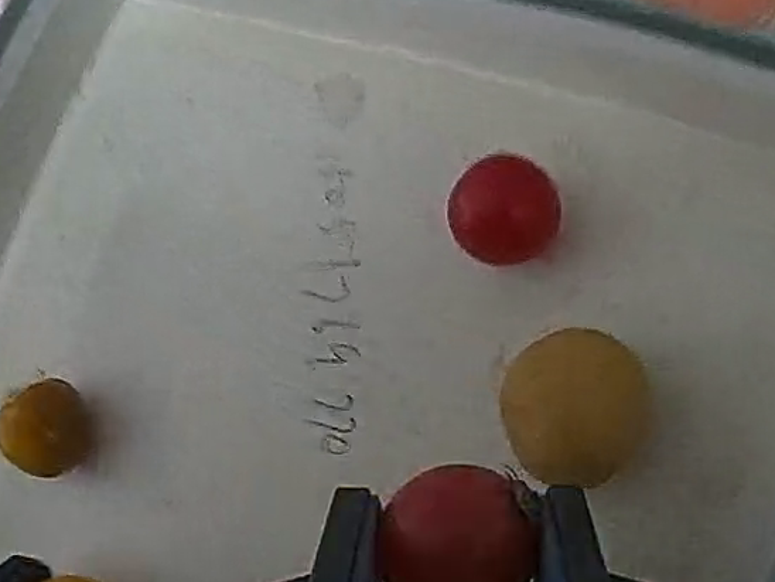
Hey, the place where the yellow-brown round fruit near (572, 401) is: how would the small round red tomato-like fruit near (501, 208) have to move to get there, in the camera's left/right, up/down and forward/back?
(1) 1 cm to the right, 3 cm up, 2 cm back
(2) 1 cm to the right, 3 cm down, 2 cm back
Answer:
2
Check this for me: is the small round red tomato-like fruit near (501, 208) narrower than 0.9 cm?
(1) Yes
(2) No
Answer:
2
